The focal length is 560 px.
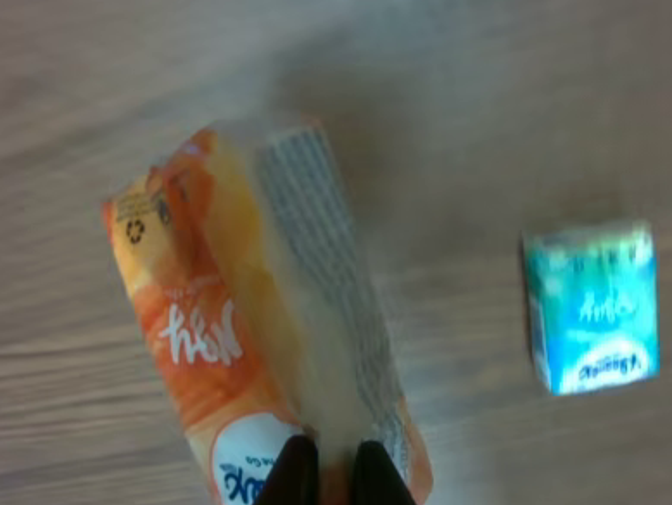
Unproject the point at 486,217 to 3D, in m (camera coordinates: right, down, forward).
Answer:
(0.071, -0.017, 0.264)

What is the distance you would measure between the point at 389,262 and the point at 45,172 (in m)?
0.17

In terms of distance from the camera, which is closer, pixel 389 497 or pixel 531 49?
pixel 389 497

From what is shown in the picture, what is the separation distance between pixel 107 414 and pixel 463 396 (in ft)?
0.62

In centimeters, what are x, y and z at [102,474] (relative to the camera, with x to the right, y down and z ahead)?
(-12.8, 12.3, 30.9)

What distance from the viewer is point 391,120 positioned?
0.826 ft

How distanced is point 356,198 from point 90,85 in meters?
0.13

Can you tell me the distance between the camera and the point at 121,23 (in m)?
0.24

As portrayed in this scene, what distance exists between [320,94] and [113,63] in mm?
91

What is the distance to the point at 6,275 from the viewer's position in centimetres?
27.6

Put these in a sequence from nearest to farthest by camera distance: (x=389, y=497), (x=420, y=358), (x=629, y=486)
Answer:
(x=389, y=497) → (x=420, y=358) → (x=629, y=486)

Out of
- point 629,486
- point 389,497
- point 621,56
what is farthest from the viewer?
point 629,486

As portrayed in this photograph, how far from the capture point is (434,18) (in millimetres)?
239

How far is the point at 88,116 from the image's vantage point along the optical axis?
25.4 cm

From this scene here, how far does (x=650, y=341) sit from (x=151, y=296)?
0.24 m

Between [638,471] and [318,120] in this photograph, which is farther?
[638,471]

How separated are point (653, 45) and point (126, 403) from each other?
1.003ft

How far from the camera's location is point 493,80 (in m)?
0.25

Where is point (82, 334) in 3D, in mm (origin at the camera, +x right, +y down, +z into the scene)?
(-128, 41, 285)

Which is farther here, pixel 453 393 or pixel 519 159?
pixel 453 393

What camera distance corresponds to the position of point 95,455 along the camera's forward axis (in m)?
0.31

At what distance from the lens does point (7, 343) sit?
0.940 ft

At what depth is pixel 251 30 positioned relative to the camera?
0.24 metres
